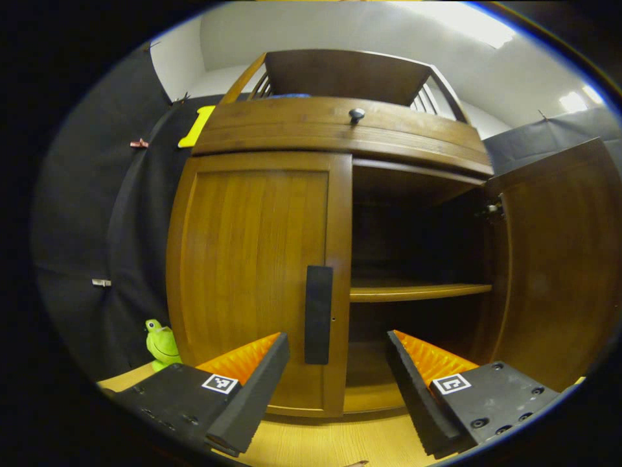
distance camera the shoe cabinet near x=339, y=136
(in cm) It's about 29.9 centimeters away.
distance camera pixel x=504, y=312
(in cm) It's about 20.5 centimeters away.
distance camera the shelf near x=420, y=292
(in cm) It's about 25.8 centimeters away.
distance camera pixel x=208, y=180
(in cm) It's about 29.3 centimeters away.
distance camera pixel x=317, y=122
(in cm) It's about 30.7 centimeters away.
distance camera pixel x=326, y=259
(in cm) It's about 26.9 centimeters away.
